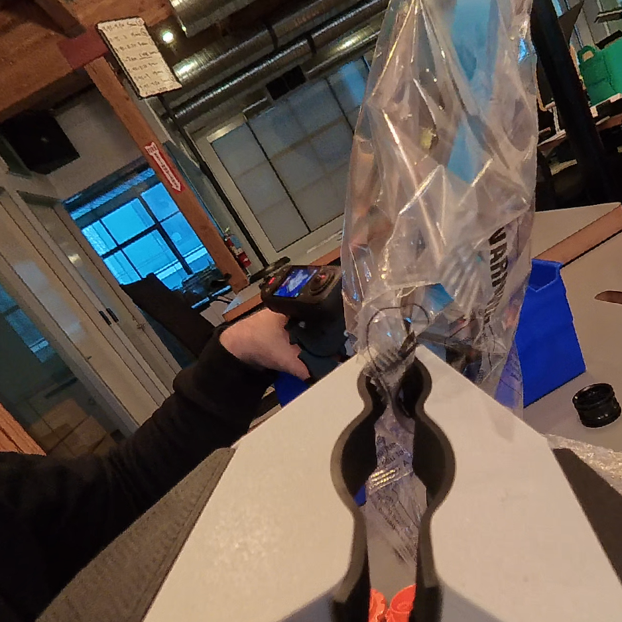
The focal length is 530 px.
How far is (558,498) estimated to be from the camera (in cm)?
7.5

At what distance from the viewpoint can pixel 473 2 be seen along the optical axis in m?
0.125

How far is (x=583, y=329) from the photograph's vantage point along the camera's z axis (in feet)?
1.708

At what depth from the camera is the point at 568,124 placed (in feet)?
3.185

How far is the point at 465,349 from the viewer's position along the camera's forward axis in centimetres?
12.4

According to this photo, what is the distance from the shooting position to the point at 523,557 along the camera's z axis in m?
0.066

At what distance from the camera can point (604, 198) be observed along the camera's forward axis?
3.203 ft

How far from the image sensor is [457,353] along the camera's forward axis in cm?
12.5

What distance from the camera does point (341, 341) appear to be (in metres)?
0.494
